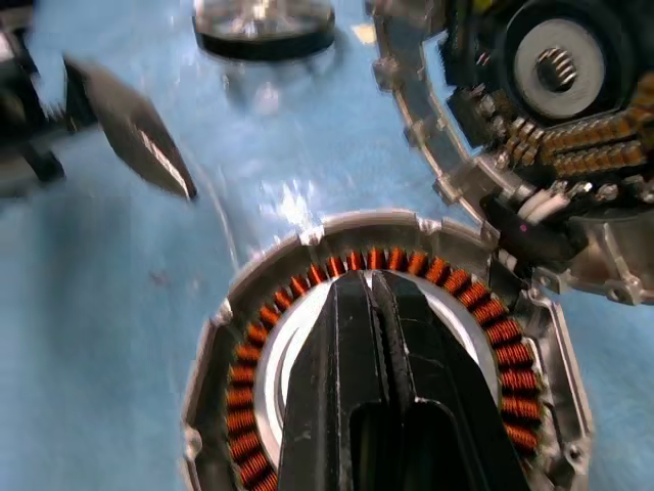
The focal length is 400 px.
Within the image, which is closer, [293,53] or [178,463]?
[178,463]

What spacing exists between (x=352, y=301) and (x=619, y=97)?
0.058m

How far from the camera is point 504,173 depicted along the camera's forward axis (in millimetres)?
94

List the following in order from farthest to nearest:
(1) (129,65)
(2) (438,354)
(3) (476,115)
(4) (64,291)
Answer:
(1) (129,65) → (4) (64,291) → (3) (476,115) → (2) (438,354)

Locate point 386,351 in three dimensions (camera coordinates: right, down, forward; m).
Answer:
(0.011, 0.017, 0.068)

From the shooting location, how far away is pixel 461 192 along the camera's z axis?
0.108m

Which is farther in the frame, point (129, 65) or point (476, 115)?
point (129, 65)

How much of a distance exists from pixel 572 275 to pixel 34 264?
0.220 metres

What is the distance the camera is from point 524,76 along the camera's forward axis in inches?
3.05

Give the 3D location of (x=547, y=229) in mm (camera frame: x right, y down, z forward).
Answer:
(49, -4, 87)

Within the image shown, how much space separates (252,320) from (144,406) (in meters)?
0.054

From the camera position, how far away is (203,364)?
0.363ft

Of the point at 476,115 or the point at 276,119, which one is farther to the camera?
the point at 276,119

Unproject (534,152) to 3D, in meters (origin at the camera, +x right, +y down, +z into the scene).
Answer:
(0.045, -0.020, 0.084)

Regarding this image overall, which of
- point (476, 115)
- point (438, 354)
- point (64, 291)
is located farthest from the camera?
point (64, 291)

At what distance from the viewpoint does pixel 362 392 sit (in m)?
0.059

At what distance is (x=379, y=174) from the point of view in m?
0.170

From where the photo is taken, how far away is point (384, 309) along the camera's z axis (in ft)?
0.263

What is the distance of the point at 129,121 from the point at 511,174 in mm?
113

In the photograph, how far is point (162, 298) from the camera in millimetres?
161

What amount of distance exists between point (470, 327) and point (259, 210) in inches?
4.06

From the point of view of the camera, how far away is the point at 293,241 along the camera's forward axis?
0.120 metres

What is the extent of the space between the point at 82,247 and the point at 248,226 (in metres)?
0.085
